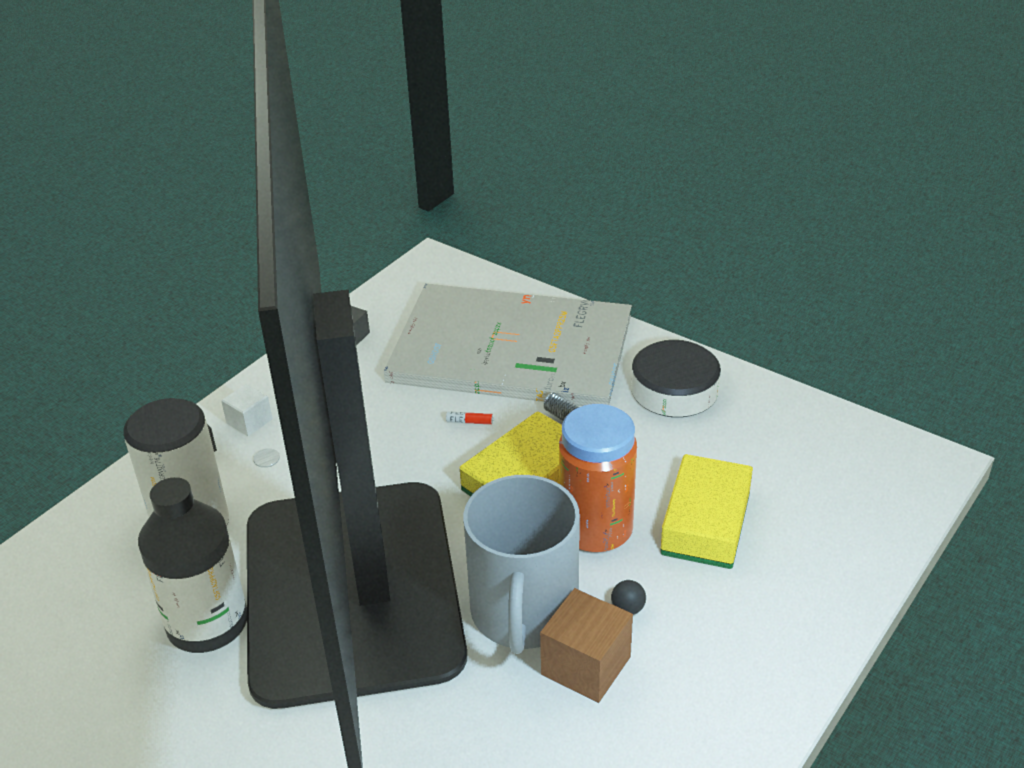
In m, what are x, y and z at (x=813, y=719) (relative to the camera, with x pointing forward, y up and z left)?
(0.917, -0.248, -0.223)

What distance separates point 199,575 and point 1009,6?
3.674 meters

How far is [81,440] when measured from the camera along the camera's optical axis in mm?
2403

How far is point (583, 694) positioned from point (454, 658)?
4.06 inches

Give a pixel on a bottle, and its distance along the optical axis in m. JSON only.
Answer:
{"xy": [191, 569], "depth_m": 0.922}

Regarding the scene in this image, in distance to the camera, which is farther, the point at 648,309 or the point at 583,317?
the point at 648,309

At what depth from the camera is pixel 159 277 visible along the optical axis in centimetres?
283.0

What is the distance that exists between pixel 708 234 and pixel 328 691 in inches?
84.15

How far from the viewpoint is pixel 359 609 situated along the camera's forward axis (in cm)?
99.8

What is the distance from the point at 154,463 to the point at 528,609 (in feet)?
1.062

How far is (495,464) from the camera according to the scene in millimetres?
1096

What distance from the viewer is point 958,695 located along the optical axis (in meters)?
1.890

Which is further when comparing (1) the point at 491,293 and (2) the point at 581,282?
(2) the point at 581,282

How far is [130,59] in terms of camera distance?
3741 mm

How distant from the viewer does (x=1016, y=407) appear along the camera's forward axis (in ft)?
7.872

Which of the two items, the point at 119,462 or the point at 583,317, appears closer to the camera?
the point at 119,462

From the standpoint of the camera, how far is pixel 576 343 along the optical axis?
49.28 inches

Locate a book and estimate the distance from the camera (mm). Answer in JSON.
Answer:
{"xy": [510, 345], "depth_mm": 1252}

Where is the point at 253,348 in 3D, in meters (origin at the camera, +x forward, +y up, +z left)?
(2.614, 0.075, 0.545)
